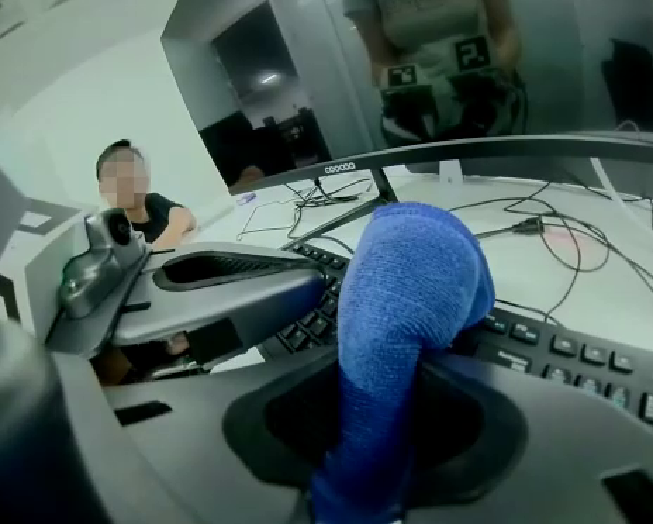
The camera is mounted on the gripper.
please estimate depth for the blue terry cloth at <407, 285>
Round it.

About 8 cm.

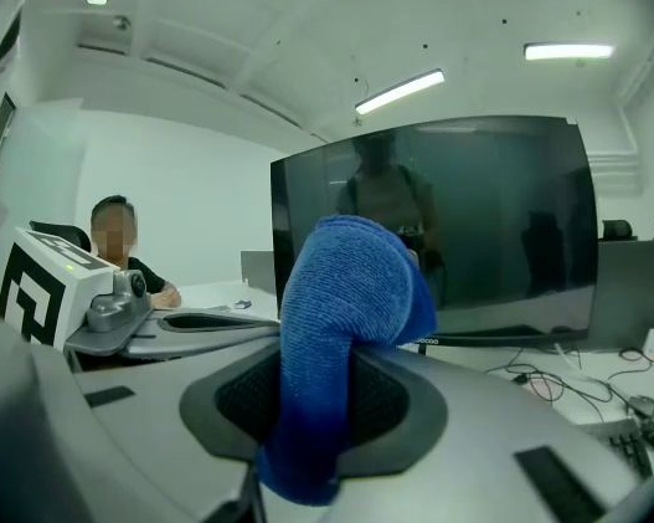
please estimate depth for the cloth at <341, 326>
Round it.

About 8 cm.

